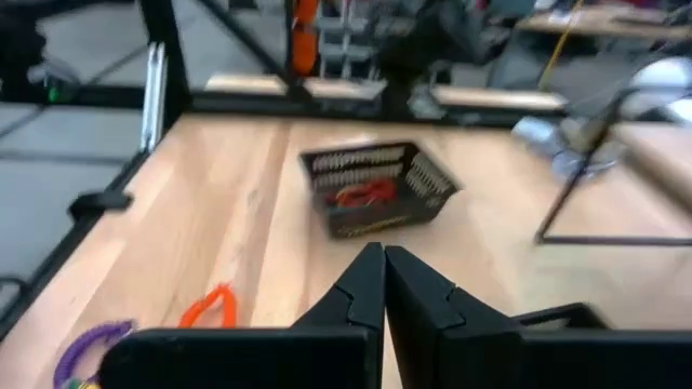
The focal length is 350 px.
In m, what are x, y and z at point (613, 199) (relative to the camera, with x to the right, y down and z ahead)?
(0.363, 0.004, 0.473)

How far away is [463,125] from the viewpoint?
1.984 ft

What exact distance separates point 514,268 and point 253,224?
28.1 centimetres

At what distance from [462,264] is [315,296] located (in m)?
0.156

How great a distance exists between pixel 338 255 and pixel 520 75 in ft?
9.317

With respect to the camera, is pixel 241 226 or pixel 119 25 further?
pixel 119 25

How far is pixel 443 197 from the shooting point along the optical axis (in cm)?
37.6

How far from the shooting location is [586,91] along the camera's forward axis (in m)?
2.837

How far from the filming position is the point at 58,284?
0.305 metres

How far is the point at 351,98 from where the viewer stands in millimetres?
623

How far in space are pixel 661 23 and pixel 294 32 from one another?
2.164 m

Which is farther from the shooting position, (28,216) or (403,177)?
(28,216)

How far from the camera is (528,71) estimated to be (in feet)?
8.640

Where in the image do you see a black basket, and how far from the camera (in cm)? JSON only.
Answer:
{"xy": [372, 189], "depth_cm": 44.3}

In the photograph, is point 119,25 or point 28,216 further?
point 119,25

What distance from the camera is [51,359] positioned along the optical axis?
25.5 cm

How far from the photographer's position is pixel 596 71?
9.603 feet

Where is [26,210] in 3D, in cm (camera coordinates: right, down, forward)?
(-136.8, 5.8, 147.4)
